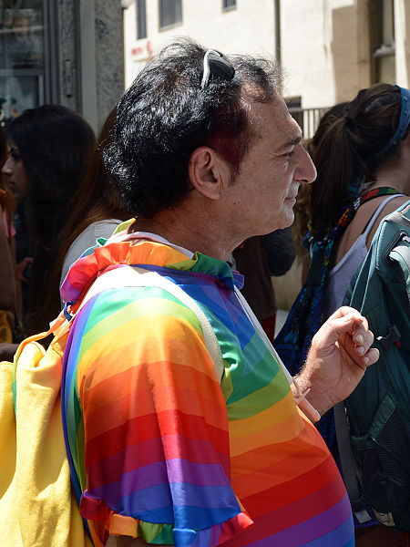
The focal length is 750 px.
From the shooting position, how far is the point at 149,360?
1.15 metres

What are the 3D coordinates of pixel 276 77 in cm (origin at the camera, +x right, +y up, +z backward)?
(14, 40, -153)

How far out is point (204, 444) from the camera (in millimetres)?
1151

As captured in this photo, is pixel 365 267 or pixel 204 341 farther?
pixel 365 267

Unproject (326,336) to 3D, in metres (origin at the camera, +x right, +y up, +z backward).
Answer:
(0.28, -0.14, -1.72)

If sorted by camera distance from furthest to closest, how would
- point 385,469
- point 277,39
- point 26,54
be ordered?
point 277,39 > point 26,54 > point 385,469

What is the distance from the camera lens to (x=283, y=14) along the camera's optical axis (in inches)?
587

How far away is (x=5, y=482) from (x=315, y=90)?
13746 millimetres

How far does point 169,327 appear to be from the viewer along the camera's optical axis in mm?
1177

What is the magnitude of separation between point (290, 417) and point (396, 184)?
1.57 metres

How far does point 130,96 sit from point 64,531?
0.80 metres

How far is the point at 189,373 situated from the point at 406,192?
6.00 feet

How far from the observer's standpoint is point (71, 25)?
4.46 m

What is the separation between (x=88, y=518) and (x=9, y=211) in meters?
3.16

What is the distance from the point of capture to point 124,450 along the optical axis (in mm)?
1131

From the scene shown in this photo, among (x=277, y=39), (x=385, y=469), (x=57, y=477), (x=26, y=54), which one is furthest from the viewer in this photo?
(x=277, y=39)

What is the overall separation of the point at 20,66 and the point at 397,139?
300 centimetres

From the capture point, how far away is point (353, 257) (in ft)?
8.59

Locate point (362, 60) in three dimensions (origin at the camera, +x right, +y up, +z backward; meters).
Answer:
(2.76, 3.73, -13.23)

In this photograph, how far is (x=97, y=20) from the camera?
14.5 ft

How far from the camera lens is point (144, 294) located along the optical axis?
123 centimetres

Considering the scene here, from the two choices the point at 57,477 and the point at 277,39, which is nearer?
the point at 57,477

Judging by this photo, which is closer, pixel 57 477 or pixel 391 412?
pixel 57 477
